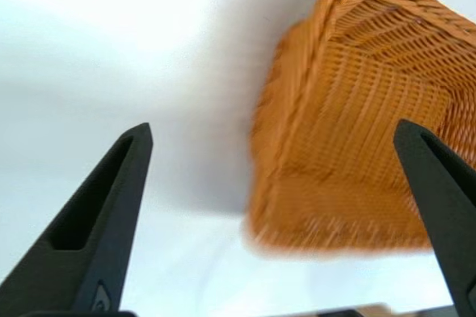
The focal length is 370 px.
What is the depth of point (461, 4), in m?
0.385
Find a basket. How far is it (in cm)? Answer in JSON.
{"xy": [385, 59], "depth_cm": 33.5}
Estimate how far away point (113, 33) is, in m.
0.250
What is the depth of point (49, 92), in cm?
24.5
